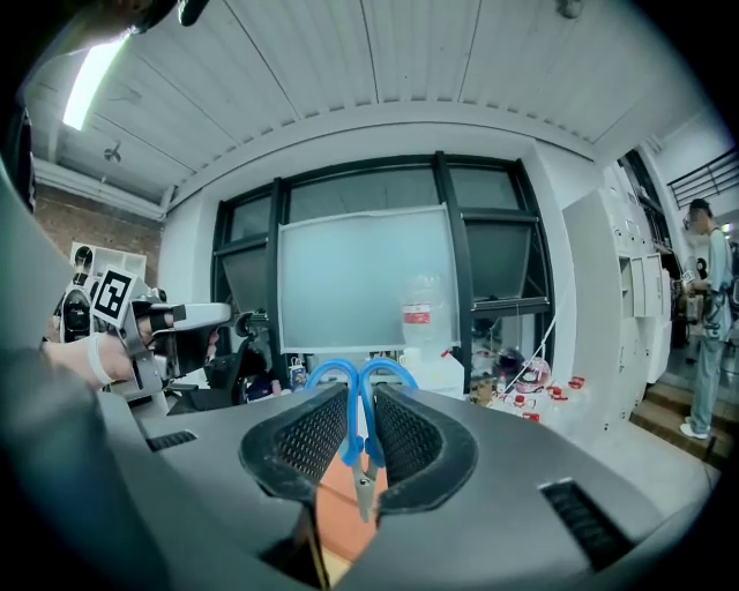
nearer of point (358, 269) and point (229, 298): point (358, 269)
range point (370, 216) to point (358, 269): 0.5 meters
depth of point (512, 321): 1.6 meters
